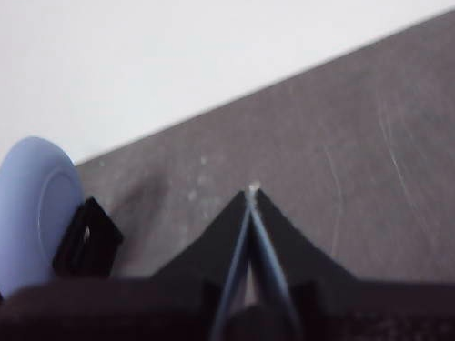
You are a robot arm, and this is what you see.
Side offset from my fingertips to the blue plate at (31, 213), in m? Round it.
Estimate: 0.22m left.

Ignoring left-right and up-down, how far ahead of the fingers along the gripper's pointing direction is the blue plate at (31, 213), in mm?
Something like 232mm.

